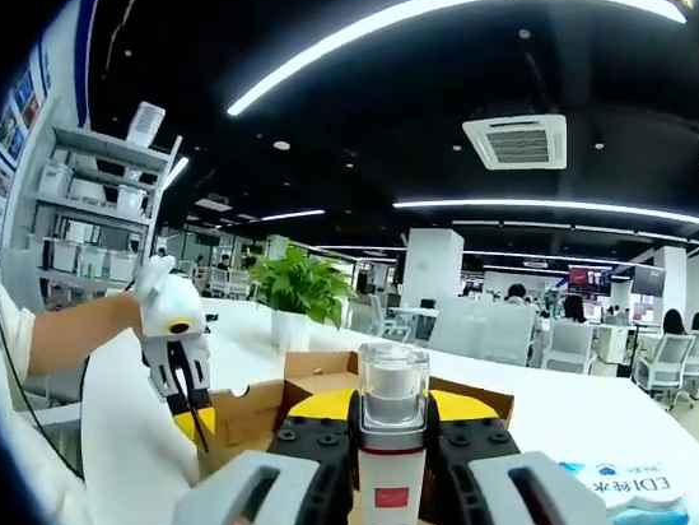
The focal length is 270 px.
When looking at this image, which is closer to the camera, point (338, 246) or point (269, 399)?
point (269, 399)

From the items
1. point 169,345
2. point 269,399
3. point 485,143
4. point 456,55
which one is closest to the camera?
point 169,345

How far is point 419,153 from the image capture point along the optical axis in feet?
9.722

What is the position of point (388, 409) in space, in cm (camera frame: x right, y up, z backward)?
(1.4, -5.7, -9.2)

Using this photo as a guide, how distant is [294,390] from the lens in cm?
34.2

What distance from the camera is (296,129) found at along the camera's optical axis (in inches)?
114.50

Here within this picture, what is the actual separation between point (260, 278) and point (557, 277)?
17.701 ft

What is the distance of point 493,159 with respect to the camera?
2381 millimetres

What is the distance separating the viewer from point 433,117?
2.281 metres

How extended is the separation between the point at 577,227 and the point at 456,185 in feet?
8.452

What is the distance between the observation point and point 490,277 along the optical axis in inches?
183.69

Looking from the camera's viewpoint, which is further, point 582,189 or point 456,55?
point 582,189

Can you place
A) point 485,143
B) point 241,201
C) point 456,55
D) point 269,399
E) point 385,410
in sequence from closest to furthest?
point 385,410, point 269,399, point 456,55, point 485,143, point 241,201

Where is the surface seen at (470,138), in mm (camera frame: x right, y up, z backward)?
(1113, 1202, -2167)

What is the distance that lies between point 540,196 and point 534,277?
1.942 metres

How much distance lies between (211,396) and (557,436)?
1.864ft

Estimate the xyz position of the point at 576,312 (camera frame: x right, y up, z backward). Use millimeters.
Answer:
(2261, -498, -1949)

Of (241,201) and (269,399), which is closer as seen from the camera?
(269,399)

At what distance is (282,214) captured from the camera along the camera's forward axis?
5.120 meters

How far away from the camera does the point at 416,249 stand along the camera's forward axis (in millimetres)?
4822

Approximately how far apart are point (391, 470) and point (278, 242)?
549.8cm

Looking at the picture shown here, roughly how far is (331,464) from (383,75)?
2488 millimetres

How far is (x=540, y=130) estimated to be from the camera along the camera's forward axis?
5.489ft
